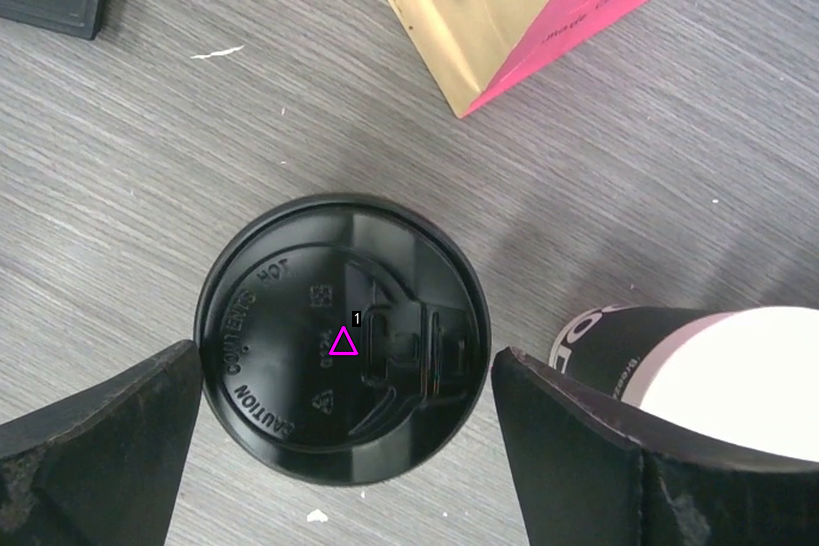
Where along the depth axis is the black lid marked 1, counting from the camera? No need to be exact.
0.14 m.

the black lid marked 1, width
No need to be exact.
0.08 m.

